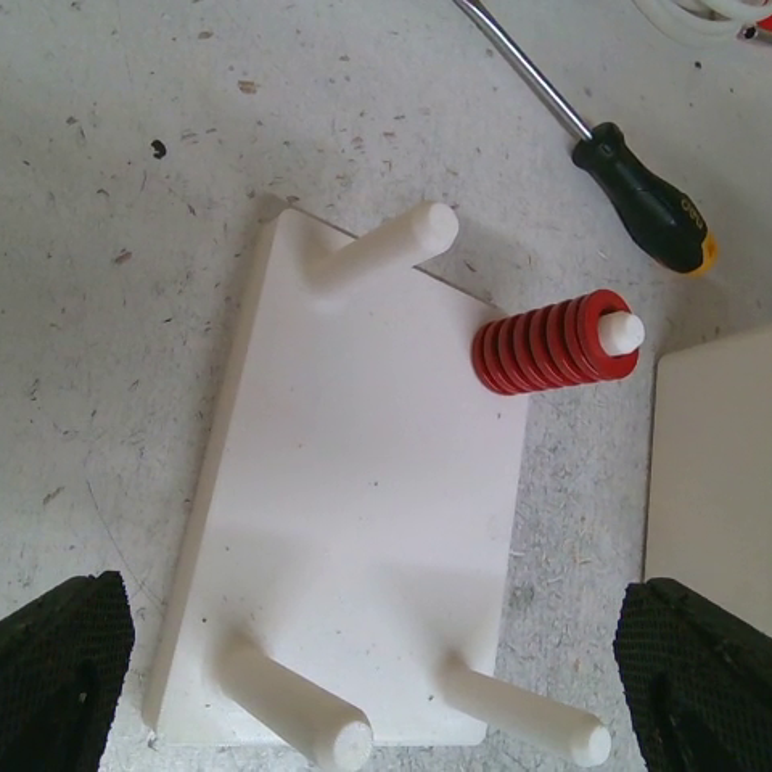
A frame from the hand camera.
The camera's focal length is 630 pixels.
the red spring left/right of gripper - right
side offset from the gripper to the peg board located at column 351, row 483 - left by 1.0 cm
the peg board depth from viewpoint - 20.1 cm
jaw tips to the red spring forward along the approach axis - 12.5 cm
